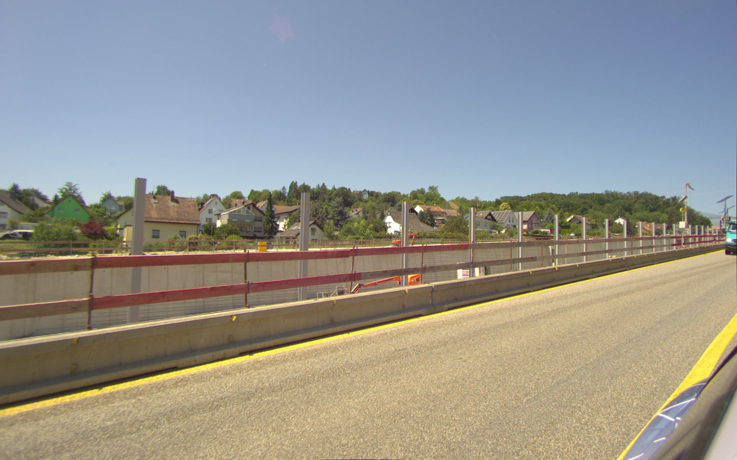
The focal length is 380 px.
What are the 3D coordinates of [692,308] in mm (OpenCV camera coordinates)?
(6245, 1508, 7234)

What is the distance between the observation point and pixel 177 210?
205ft

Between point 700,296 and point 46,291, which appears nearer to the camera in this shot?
point 700,296

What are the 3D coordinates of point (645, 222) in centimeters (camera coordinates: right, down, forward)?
(2867, -34, 3883)

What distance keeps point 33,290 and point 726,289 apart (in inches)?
1330

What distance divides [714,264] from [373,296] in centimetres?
2918

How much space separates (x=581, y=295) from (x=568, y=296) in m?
0.41

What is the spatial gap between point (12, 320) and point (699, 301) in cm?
3286

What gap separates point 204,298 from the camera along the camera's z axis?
30.9 meters

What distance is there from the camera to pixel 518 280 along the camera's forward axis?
356 inches

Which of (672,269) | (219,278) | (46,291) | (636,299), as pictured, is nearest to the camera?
(636,299)

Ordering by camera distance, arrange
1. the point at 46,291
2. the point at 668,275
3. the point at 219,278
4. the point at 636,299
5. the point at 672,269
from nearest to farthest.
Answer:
the point at 636,299, the point at 668,275, the point at 672,269, the point at 46,291, the point at 219,278

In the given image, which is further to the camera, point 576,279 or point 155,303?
point 155,303

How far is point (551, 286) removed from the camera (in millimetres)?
9975

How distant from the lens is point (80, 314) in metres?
25.7

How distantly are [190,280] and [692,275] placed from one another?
3066 centimetres

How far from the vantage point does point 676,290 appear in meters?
9.26

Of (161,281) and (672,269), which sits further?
(161,281)

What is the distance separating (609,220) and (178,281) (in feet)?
118

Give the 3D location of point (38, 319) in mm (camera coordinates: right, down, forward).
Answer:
(-20717, 5733, 24266)

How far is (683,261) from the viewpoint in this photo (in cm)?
1752

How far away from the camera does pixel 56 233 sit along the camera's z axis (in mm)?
43883

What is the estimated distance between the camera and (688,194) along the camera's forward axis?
80.4ft
